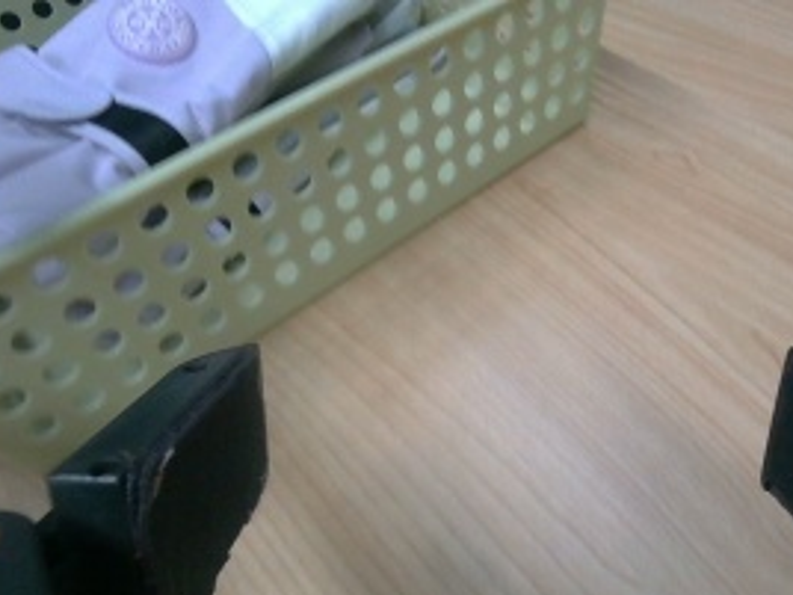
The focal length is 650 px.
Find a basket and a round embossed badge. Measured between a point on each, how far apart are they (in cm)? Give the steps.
Basket: at (28, 341), depth ~ 17.7 cm
Round embossed badge: at (149, 37), depth ~ 24.0 cm
Offset in the image plane ~ 11.6 cm
Depth offset = 24.0 - 17.7 = 6.3 cm
Straight-line distance = sqrt(offset in the image plane**2 + depth offset**2) = sqrt(11.6**2 + 6.3**2) = 13.2 cm
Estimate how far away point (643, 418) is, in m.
0.208
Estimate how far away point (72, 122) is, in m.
0.213
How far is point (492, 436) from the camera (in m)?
0.208
